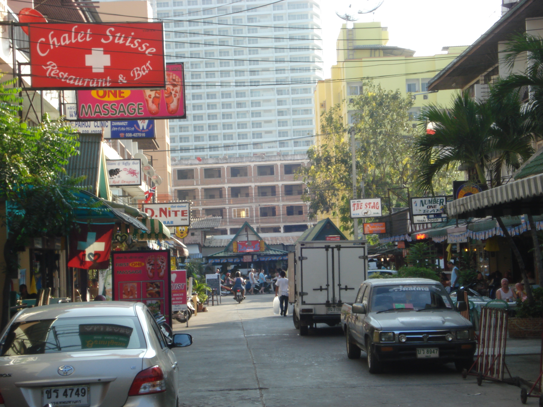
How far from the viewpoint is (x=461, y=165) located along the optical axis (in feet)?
71.1

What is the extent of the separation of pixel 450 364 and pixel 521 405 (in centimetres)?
355

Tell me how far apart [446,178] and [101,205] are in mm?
34324

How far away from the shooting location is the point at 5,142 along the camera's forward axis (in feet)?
28.3

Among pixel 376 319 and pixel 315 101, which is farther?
pixel 315 101

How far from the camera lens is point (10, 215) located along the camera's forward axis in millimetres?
10273

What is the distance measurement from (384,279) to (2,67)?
11.4 meters

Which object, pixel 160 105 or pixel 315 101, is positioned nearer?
pixel 160 105

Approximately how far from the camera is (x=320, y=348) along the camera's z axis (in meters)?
14.0

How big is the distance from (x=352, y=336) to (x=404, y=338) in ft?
7.18

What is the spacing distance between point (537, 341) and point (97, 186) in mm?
11631

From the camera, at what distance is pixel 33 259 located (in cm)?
1591

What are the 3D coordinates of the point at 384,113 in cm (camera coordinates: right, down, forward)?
(809, -645, 4322)

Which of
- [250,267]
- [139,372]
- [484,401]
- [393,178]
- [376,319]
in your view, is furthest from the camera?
[250,267]

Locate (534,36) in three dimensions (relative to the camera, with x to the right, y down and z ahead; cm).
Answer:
(651, -414, 1495)

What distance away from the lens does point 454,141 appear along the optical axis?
1486 cm

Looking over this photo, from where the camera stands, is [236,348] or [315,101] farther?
[315,101]

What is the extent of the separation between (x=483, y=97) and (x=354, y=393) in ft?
59.7

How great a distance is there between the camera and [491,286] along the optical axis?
754 inches

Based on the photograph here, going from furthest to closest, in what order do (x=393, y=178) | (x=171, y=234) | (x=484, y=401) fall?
1. (x=393, y=178)
2. (x=171, y=234)
3. (x=484, y=401)

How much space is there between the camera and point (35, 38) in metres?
13.4

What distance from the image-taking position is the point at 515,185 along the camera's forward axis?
7980 mm

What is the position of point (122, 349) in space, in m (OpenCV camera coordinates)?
(-1.21, 1.18, 4.89)
